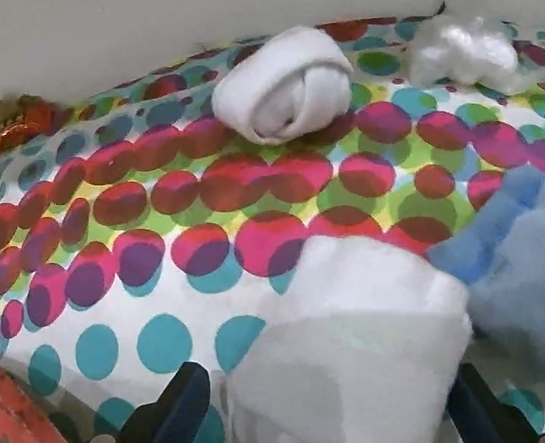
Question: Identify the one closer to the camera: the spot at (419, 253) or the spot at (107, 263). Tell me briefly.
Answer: The spot at (419, 253) is closer to the camera.

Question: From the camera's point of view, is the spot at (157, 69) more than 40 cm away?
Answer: no

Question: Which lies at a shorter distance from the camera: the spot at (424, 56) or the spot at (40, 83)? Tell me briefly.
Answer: That's the spot at (424, 56).

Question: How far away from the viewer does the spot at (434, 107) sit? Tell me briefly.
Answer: Roughly 17.0 cm.

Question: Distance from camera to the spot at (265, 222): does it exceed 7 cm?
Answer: yes

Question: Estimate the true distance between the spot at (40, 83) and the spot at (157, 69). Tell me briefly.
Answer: 9.2 cm

